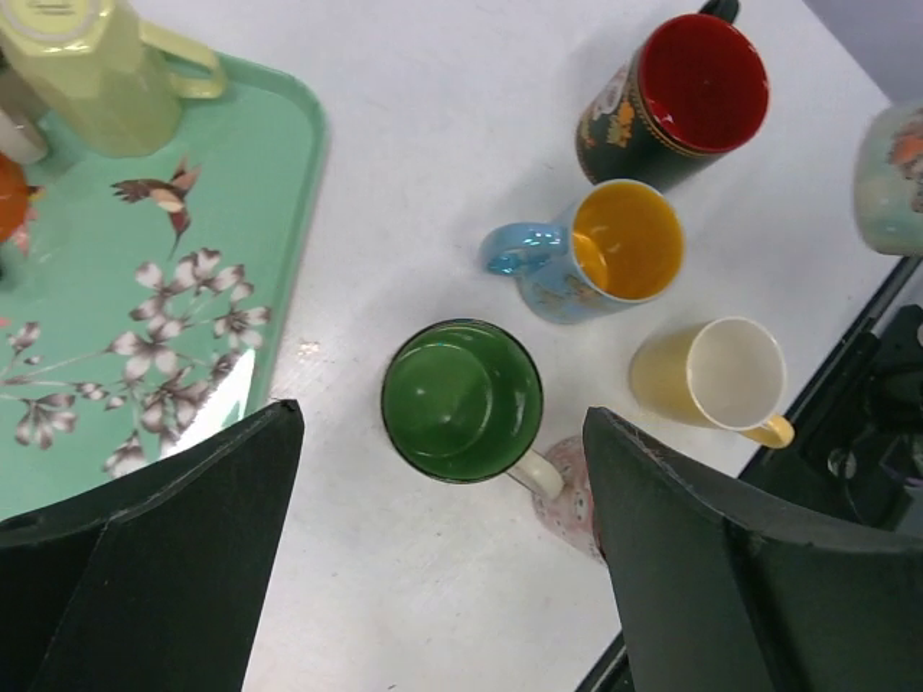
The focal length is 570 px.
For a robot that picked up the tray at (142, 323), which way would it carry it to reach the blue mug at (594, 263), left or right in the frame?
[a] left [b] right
[b]

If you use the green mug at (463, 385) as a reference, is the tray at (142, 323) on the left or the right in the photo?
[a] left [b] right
[a]

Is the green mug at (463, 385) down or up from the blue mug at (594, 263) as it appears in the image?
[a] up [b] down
[b]

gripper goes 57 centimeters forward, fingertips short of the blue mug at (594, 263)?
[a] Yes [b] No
[b]

